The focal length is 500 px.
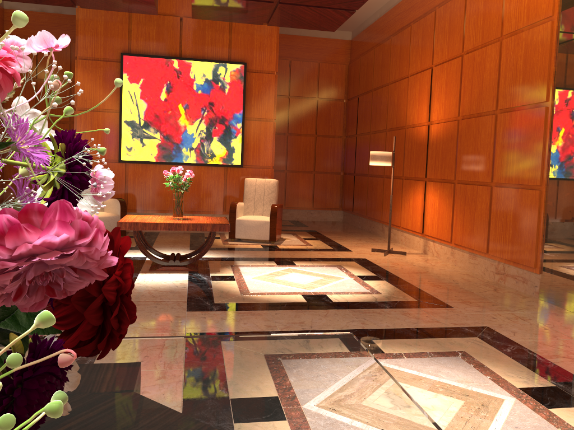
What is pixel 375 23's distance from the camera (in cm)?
940

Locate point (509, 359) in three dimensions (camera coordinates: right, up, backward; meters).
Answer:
(1.43, -1.05, -3.18)

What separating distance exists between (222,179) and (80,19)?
131 inches

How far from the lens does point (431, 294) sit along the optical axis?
4.80 metres

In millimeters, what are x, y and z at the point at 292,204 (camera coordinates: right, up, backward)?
(128, -195, -10825)

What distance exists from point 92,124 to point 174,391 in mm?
7688

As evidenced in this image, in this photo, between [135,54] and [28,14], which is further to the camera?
[28,14]

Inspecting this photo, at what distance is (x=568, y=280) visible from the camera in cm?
442

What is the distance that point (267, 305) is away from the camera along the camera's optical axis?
4.18 metres

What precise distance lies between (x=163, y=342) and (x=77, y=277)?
89 cm

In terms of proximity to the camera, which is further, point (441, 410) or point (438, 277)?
point (438, 277)

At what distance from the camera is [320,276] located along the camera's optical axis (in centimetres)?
536

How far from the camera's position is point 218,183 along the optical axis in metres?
8.33

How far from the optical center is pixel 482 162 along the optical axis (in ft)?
18.7

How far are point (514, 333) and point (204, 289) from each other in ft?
8.62

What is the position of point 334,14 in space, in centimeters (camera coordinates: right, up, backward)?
(66, 248, -682)

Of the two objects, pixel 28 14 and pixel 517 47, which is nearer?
pixel 517 47

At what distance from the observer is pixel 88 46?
7.82 metres

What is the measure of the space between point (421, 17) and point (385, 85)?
154cm

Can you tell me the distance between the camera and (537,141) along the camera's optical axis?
4.80 m

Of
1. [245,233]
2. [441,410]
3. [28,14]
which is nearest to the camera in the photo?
[441,410]

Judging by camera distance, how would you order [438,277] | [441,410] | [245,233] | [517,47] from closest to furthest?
[441,410], [517,47], [438,277], [245,233]

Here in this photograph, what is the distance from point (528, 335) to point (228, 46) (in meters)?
6.36
